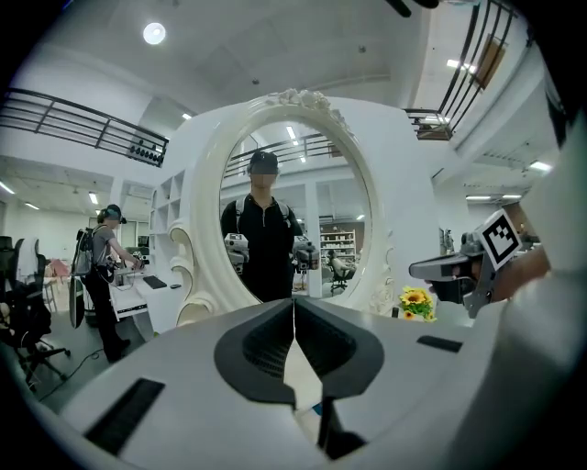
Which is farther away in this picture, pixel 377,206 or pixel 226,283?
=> Pixel 377,206
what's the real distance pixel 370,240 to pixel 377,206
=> 118 millimetres
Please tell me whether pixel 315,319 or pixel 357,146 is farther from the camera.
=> Pixel 357,146
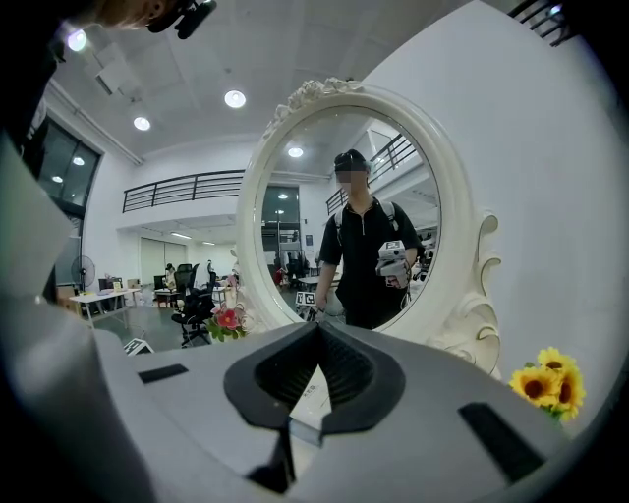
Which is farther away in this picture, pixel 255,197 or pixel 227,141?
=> Pixel 227,141
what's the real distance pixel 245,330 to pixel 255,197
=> 399 millimetres
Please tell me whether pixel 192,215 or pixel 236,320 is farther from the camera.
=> Pixel 192,215
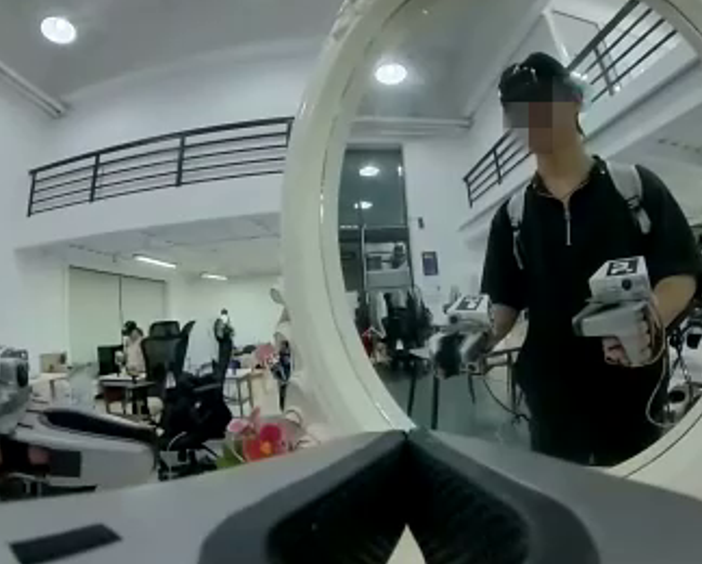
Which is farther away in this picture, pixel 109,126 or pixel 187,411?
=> Pixel 109,126
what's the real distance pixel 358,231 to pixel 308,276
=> 4998 millimetres
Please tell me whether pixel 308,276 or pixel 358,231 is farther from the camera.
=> Pixel 358,231
